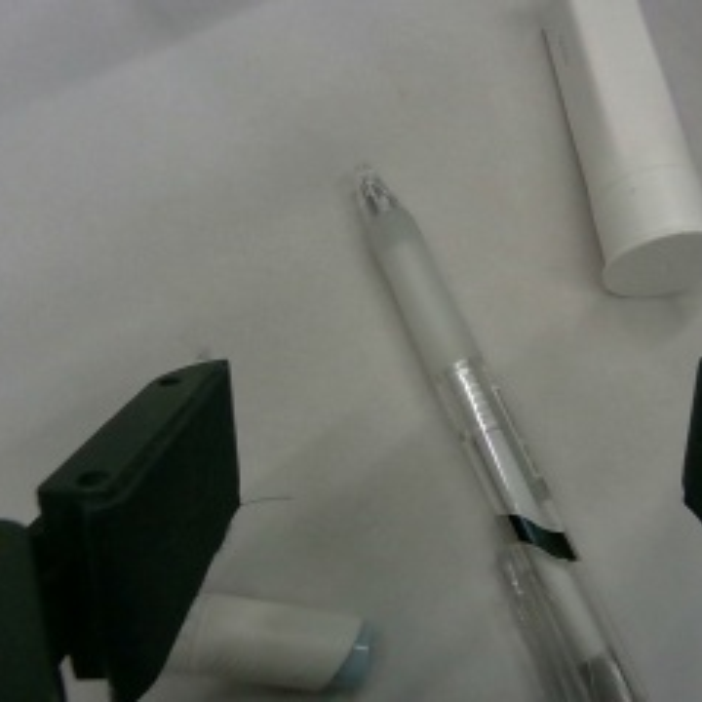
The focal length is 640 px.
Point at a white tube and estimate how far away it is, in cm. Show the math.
Location: (639, 144)
Edges: (578, 156), (680, 131)
Span in the image = sqrt((680 - 578)**2 + (156 - 131)**2) = 105 px
True span ~ 2.3 cm
Distance = focal length * true span / span in the image = 640 * 2.3 / 105 = 14.0 cm
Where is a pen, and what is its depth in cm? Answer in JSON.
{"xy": [466, 402], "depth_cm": 13.5}
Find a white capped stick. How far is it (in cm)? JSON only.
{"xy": [261, 650], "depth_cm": 10.4}
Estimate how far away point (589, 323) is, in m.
0.148
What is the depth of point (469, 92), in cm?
17.1
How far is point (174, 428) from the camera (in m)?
0.076
